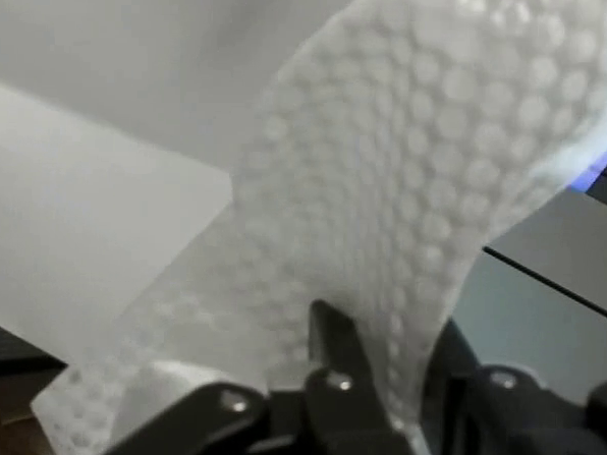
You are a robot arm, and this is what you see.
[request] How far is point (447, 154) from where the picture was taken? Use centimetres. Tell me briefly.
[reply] Depth: 13.9 cm.
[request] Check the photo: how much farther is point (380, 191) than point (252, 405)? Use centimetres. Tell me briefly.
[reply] About 3.3 cm.
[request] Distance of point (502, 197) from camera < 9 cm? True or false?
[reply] False
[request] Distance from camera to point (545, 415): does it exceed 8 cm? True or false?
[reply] True
